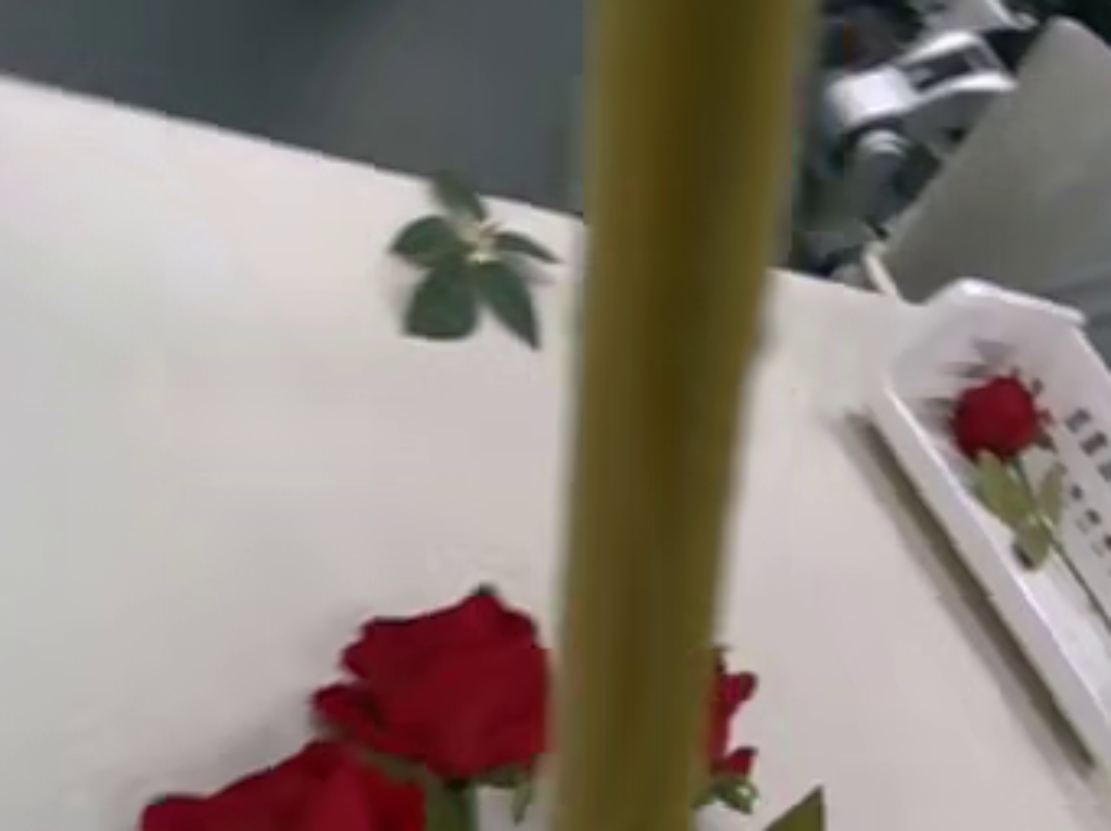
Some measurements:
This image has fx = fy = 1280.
Q: If the camera were level and pointing due north, would the red bloom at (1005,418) be toward the west or east?
A: east
Q: Pulling the red bloom toward the side edge of the photo it's farthest from: left or right?
A: left
